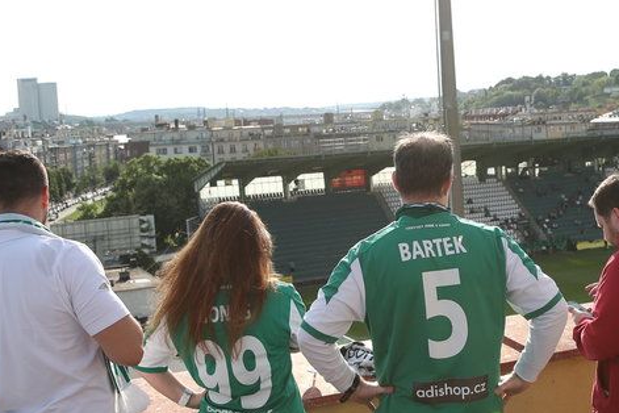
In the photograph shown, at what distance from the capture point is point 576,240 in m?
42.5

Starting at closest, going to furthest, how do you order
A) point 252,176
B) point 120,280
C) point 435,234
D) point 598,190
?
point 435,234, point 598,190, point 120,280, point 252,176

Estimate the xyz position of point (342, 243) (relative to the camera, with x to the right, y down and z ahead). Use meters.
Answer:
(1.67, 1.83, 42.53)

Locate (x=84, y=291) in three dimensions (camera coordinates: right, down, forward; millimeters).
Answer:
(-468, 179, 1936)

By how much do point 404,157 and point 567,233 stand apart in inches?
1698

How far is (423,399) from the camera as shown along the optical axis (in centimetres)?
196

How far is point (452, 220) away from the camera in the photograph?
1.97 metres

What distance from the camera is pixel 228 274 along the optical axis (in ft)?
6.94

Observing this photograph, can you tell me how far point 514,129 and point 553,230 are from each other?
9.29 meters

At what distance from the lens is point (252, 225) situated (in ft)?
7.13

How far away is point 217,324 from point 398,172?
56cm

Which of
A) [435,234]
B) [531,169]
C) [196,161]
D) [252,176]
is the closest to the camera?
[435,234]

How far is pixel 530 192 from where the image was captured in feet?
159

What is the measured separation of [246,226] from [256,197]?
151ft

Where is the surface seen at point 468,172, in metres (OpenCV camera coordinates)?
(9.99, -2.10, 53.34)

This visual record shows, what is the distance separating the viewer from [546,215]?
150 ft

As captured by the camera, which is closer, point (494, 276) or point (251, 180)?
point (494, 276)

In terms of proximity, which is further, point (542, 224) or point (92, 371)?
point (542, 224)

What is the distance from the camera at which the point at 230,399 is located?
7.12ft

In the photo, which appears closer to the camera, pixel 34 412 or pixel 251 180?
pixel 34 412

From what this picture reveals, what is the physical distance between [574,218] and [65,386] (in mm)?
45199

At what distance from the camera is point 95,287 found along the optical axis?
6.38 ft

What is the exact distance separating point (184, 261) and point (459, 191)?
731cm
